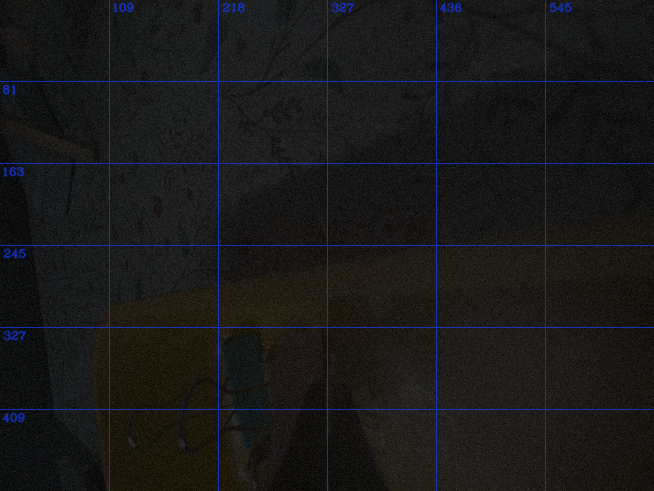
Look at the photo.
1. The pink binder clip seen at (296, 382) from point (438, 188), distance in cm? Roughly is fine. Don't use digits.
Eight centimetres
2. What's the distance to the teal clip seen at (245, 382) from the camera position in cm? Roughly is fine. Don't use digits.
Fifteen centimetres
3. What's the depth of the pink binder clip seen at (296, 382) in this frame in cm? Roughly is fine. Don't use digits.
Ten centimetres
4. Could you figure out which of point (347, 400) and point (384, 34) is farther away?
Point (384, 34)
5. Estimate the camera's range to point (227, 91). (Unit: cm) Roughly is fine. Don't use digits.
Sixteen centimetres
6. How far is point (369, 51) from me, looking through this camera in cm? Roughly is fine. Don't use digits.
Eleven centimetres
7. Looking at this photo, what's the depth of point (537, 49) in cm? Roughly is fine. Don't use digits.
Eight centimetres
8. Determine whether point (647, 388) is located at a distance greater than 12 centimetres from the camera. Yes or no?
No
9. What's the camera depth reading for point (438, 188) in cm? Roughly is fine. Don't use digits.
Ten centimetres
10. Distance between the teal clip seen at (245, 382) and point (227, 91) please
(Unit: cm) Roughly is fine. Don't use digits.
Fifteen centimetres
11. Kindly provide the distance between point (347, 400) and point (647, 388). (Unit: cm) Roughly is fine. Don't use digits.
Eight centimetres
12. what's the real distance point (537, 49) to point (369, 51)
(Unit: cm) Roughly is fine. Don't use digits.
Six centimetres
